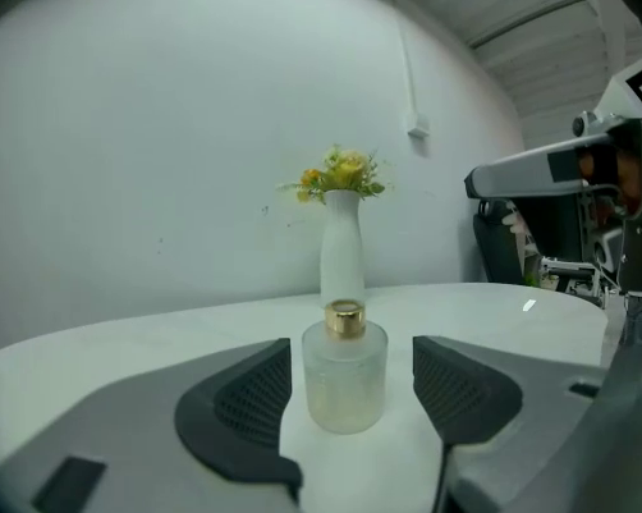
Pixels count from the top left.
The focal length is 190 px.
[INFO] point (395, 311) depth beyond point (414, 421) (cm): 24
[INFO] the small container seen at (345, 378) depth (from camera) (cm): 11
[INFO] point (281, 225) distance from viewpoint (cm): 47
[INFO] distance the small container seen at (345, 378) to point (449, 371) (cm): 7
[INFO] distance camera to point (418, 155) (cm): 60
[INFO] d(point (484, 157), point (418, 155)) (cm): 65
